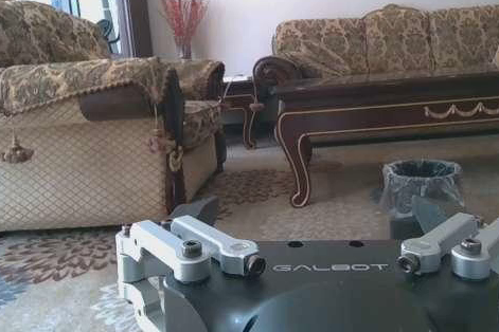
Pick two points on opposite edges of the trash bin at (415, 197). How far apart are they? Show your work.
Physical size ≈ 22.9 cm
Edge pixels: (379, 201), (460, 194)
Size in pixels = √((460 − 379)² + (201 − 194)²) = 81 px
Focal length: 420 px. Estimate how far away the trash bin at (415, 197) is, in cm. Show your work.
Depth = focal length × physical size / size in pixels = 420 × 22.9 / 81 = 118.7 cm
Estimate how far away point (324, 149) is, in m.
2.875
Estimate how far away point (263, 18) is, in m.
3.733
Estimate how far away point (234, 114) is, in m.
3.583
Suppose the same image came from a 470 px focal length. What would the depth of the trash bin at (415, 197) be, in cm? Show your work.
Depth = focal length × physical size / size in pixels = 470 × 22.9 / 81 = 132.9 cm
